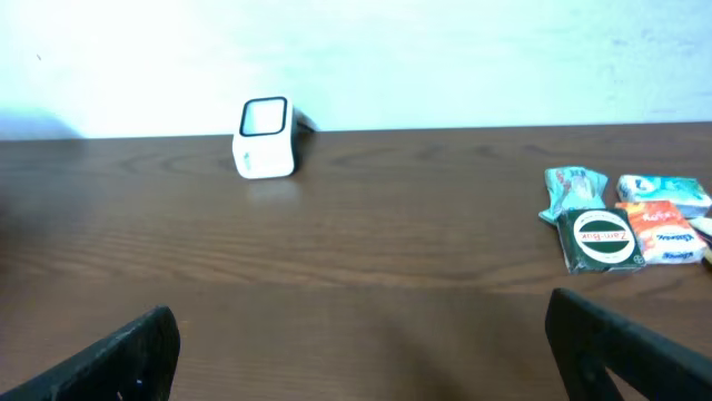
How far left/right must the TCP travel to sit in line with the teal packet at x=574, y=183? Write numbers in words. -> Two hundred sixty-four millimetres right
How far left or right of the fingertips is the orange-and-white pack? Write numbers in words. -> Three hundred eleven millimetres right
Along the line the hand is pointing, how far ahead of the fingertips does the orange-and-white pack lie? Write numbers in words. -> Two hundred thirty-two millimetres
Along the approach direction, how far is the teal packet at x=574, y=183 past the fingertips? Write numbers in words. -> Three hundred thirty-one millimetres
